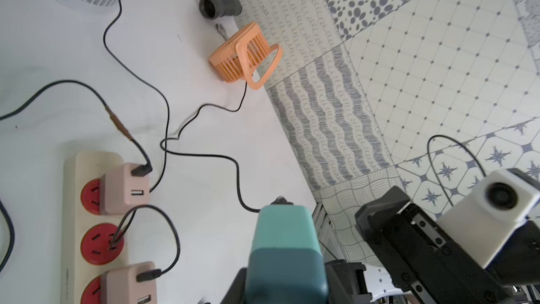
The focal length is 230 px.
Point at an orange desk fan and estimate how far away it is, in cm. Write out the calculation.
Location: (237, 58)
Edge pixels: (226, 81), (266, 40)
Size in the image = sqrt((266 - 226)^2 + (81 - 40)^2) = 57 px
Physical size: about 11.9 cm
Distance from the camera = focal length * physical size / size in the image = 230 * 11.9 / 57 = 48.0 cm
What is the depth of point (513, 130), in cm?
52.2
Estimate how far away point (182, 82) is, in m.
0.428
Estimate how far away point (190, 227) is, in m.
0.344
